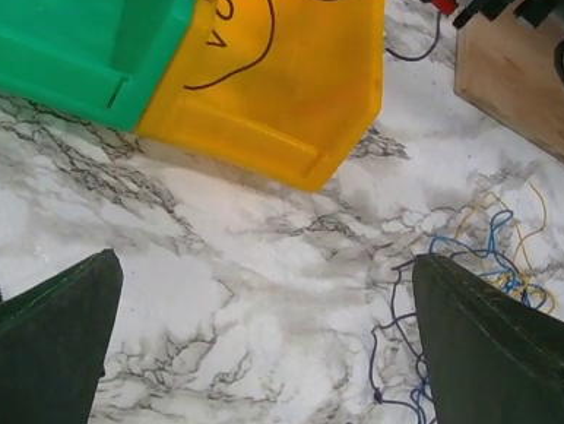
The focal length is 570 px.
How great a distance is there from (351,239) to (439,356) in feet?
0.905

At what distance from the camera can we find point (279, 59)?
0.384 m

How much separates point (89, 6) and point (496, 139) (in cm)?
37.6

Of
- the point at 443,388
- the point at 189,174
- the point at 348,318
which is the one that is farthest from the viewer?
the point at 348,318

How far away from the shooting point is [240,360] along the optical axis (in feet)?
1.104

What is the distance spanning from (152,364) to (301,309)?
0.104 meters

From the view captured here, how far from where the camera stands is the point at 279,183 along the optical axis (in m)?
0.373

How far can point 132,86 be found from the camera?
0.272 metres

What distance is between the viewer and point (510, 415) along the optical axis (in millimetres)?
88

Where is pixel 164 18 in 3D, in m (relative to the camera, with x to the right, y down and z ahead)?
(-0.053, -0.088, 0.258)

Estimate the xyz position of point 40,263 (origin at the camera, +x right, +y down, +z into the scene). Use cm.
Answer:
(-11.7, 2.5, 28.0)

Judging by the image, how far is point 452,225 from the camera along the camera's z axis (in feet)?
1.540

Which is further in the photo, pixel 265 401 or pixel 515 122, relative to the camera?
pixel 515 122

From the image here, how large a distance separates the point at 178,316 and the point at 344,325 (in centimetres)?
12.1

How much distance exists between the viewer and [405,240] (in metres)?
0.433

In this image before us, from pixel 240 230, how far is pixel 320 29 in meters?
0.144

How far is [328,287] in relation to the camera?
383 millimetres

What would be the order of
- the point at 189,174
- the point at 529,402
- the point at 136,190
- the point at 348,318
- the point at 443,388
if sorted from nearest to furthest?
the point at 529,402
the point at 443,388
the point at 136,190
the point at 189,174
the point at 348,318

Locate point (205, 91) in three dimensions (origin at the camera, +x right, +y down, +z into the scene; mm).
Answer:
(-46, -73, 346)

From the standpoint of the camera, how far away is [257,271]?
0.353 meters

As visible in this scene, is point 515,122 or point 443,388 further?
point 515,122

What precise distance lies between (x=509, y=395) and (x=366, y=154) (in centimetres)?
34.3

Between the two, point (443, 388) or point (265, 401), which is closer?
point (443, 388)
